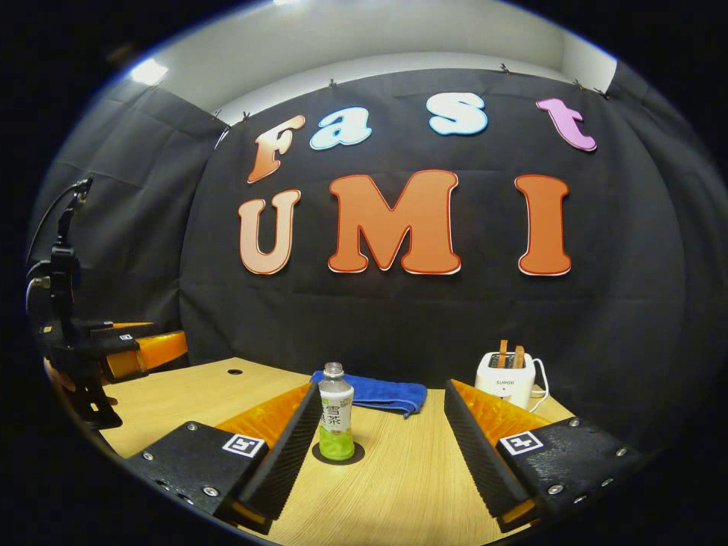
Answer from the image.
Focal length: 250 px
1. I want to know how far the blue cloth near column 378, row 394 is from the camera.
approximately 54.0 centimeters
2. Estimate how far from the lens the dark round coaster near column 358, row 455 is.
approximately 31.5 centimeters
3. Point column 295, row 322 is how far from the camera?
approximately 70.6 centimeters
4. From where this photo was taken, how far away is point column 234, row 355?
approximately 79.8 centimeters
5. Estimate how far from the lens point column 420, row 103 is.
approximately 62.2 centimeters
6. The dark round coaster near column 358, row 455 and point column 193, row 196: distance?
approximately 133.9 centimeters
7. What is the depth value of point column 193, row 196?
approximately 95.4 centimeters
